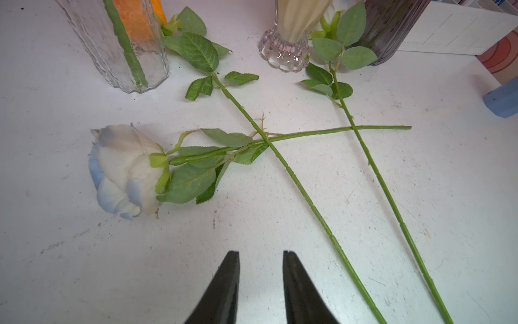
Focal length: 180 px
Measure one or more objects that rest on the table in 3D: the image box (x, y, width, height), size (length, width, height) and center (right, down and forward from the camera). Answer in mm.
white artificial rose: [88, 124, 76, 96]; [61, 43, 61]; [-105, 11, 157] mm

